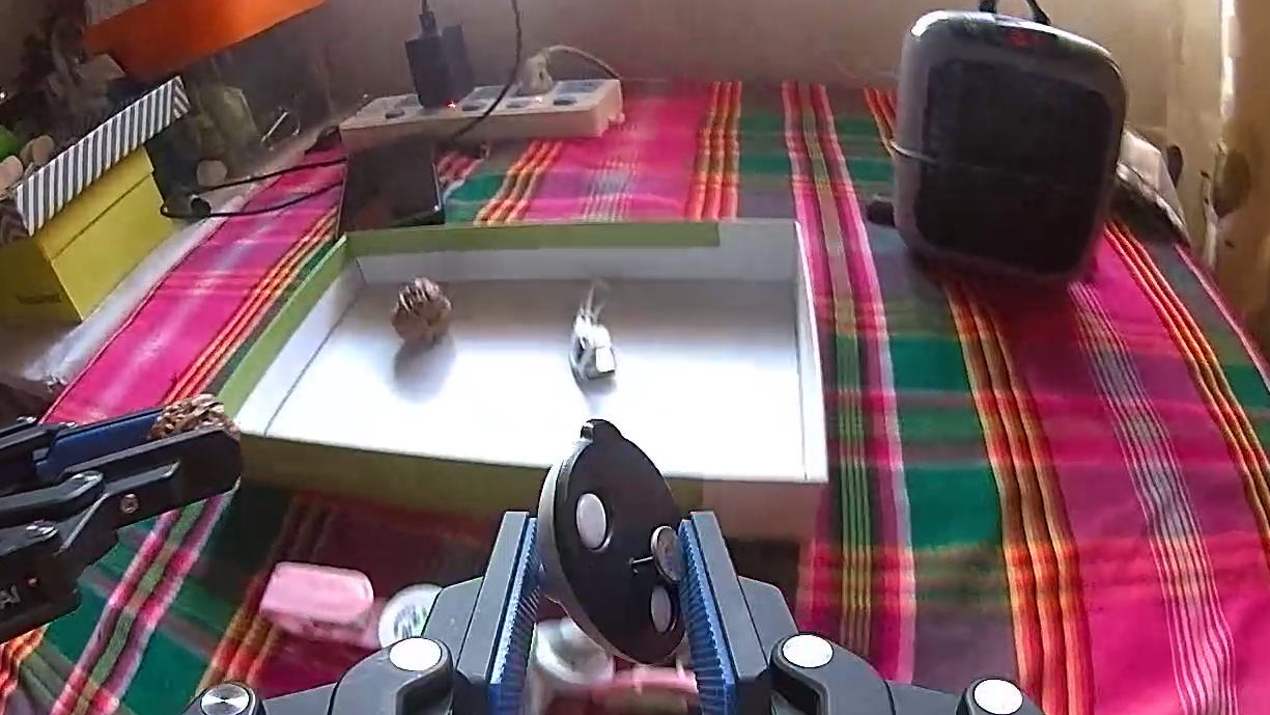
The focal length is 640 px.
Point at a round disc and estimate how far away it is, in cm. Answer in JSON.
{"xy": [608, 497], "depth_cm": 11.6}
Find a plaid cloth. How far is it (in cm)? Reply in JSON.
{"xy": [1074, 497], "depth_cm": 19.2}
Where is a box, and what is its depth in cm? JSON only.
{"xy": [124, 207], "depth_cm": 43.3}
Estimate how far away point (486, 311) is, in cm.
31.5
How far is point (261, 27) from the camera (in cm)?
48.9
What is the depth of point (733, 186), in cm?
39.0
